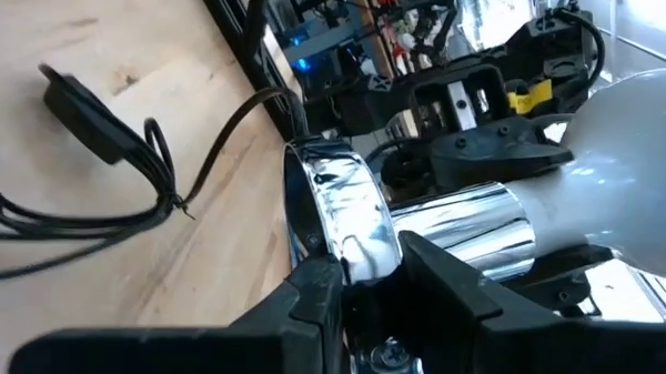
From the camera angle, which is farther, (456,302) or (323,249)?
(323,249)

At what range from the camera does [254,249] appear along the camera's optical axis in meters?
0.394

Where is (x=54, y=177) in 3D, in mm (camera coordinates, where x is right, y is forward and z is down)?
(-172, 221, -6)

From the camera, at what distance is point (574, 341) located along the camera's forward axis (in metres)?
0.039

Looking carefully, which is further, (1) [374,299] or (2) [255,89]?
(2) [255,89]

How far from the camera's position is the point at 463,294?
66 mm

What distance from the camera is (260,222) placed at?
419mm

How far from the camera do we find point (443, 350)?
7.3 centimetres

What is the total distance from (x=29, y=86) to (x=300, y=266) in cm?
24.6

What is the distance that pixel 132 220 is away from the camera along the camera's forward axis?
26.0 cm

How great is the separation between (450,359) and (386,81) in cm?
48.8

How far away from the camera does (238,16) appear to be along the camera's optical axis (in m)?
0.484

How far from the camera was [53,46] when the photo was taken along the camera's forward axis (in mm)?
246

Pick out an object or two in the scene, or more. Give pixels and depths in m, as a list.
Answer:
- silvery socket [337,216]: 0.095 m

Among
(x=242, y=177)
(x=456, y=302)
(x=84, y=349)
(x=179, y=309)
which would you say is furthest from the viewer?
(x=242, y=177)

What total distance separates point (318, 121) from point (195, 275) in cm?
31.1

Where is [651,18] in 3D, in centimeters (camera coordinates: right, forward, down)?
(282.4, 315.3, -149.6)

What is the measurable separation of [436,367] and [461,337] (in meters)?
0.017
